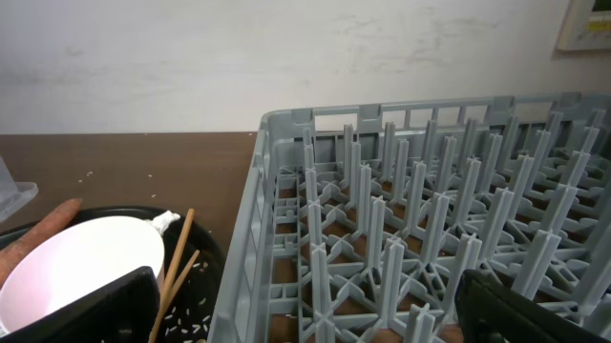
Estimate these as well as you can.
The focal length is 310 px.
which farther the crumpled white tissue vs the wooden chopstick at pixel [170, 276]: the crumpled white tissue
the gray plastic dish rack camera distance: 33.7 cm
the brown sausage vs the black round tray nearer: the black round tray
